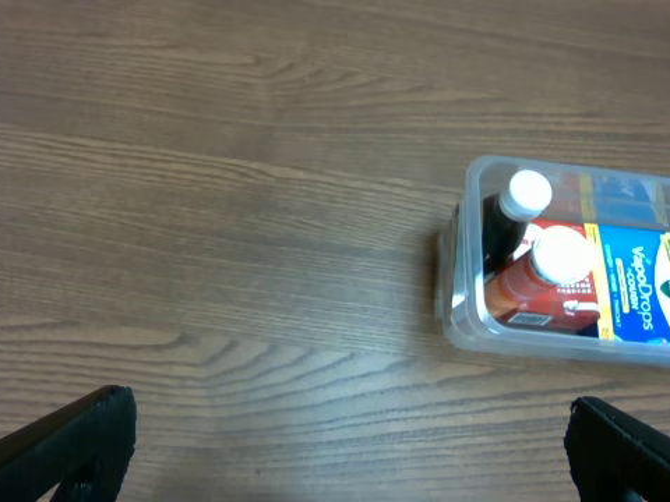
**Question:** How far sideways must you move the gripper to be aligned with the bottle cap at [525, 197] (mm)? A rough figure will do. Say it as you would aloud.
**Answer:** one hundred fifteen millimetres right

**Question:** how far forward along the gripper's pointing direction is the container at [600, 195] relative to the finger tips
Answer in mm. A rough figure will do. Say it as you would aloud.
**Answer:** two hundred sixty-seven millimetres

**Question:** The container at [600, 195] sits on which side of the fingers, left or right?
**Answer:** right

